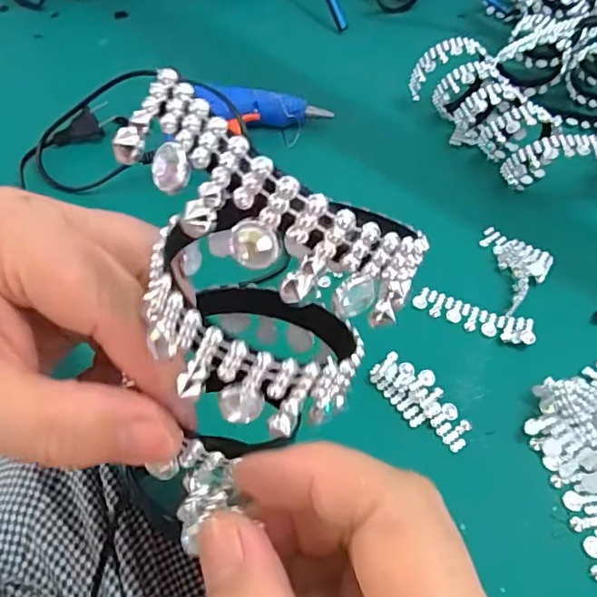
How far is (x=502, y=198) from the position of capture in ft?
1.427

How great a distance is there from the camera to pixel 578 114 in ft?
1.660

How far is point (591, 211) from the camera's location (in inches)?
16.81

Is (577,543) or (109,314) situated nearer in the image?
(109,314)

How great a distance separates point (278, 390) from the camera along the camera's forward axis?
121 millimetres

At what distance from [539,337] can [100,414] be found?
0.993ft

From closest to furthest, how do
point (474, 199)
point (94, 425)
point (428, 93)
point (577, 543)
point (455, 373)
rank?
point (94, 425) < point (577, 543) < point (455, 373) < point (474, 199) < point (428, 93)

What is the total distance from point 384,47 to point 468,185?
204 mm

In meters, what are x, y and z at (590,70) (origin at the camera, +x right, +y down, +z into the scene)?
(0.286, -0.224, 0.536)

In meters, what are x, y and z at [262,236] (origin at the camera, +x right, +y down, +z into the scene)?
(-0.007, -0.012, 0.102)

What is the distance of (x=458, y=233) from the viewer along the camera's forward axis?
15.98 inches

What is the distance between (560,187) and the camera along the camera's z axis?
441 mm

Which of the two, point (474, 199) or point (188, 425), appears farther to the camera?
point (474, 199)

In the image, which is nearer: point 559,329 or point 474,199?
point 559,329

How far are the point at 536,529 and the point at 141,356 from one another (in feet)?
0.818

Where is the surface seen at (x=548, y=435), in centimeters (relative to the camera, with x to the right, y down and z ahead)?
(14.2, 7.8, 31.1)

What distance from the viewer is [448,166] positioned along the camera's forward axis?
45.7 centimetres

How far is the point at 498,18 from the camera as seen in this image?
1.989ft

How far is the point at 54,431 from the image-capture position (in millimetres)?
128

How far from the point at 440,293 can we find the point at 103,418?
0.287 meters

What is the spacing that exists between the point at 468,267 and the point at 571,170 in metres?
0.146

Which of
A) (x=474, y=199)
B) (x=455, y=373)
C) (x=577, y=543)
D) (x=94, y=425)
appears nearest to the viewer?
(x=94, y=425)

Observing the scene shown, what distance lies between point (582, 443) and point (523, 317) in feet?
0.286
